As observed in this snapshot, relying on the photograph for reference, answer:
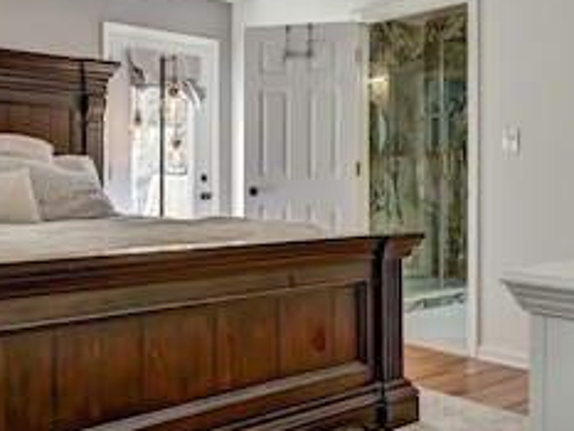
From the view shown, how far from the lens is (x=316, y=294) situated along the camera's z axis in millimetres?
2640

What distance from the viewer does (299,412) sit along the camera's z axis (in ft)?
8.38

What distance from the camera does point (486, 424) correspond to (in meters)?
3.04

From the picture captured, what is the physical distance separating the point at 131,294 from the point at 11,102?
242cm

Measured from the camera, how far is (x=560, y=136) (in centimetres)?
394

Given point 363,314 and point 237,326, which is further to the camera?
point 363,314

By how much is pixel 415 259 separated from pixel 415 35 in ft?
7.12

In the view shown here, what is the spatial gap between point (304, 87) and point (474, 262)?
1644 millimetres

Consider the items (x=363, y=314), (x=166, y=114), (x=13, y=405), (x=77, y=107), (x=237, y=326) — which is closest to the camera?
(x=13, y=405)

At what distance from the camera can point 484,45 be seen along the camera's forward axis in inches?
165

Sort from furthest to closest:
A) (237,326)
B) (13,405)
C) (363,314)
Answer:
1. (363,314)
2. (237,326)
3. (13,405)

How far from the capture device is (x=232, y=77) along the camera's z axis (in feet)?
18.0

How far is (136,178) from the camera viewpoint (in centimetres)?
489

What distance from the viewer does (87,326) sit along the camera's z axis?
1.91m

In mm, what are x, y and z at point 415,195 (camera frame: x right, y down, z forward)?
(1126, -206, 6926)

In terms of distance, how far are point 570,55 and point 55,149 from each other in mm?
2914

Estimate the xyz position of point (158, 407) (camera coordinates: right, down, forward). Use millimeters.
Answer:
(-411, 597, 2121)

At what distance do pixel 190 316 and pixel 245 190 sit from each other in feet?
10.3

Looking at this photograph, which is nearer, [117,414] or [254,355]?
[117,414]

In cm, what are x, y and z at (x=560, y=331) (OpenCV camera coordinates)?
(30, 13, 91)

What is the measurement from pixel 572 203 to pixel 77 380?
288cm

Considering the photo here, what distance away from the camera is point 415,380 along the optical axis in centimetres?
371

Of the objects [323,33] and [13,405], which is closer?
[13,405]
